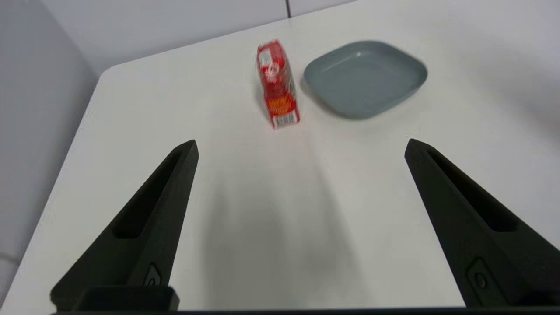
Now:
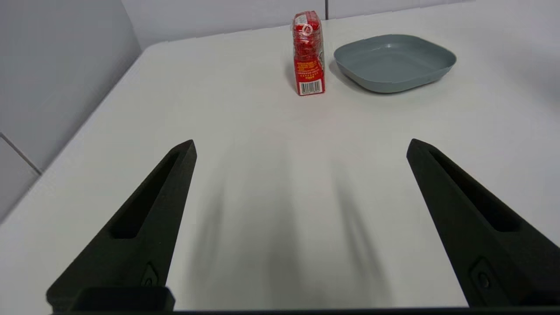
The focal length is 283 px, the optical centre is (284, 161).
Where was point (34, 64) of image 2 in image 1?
out of view
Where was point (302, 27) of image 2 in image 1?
[267, 67]
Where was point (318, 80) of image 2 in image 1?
[292, 112]
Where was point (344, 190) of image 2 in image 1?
[332, 248]
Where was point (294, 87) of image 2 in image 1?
[266, 117]
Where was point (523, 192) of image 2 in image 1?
hidden
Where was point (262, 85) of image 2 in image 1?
[233, 116]
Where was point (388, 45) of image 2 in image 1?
[358, 53]
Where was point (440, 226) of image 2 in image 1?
on the gripper
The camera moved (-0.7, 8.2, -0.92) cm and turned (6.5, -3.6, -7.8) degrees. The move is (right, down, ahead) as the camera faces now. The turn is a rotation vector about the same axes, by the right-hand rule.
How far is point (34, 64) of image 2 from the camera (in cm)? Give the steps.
Match in image 1: out of view, so can't triangulate
Estimated depth ≈ 31.2 cm
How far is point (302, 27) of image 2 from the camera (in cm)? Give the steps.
Match in image 1: (267, 67)
Lens distortion: small
Corrected for the turn = (267, 67) rotated by (-6.5, 3.6, 7.8) degrees = (295, 101)
Shift in y = 101 − 27 = 74 px
Pixels from centre = 101 − 161 = -60 px
Depth = (focal length × move down − pixels from centre × move ahead) ÷ shift = (283 × 8.2 − (-60) × (-0.92)) ÷ 74 = (2320.6 − 55.2) ÷ 74 = 2265.4 ÷ 74 = 30.6 cm
